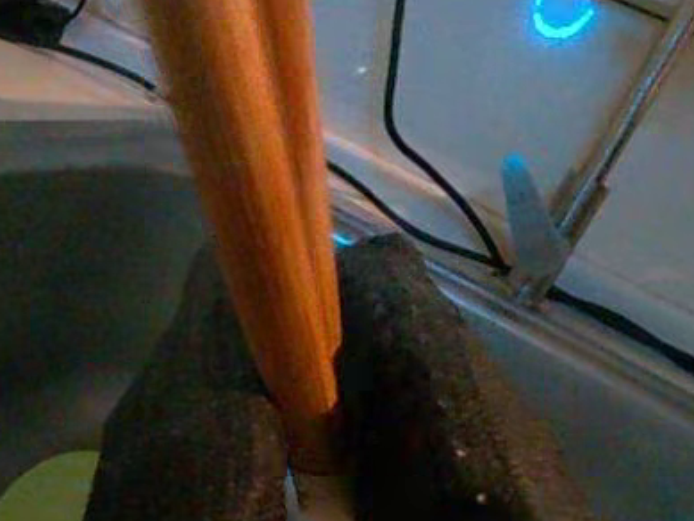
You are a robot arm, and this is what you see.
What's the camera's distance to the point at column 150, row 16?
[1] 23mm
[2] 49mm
2

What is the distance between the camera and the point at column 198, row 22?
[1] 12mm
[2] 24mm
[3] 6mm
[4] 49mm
4

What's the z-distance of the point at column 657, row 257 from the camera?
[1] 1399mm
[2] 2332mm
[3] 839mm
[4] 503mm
4

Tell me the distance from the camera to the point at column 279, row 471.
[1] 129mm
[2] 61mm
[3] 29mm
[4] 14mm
2

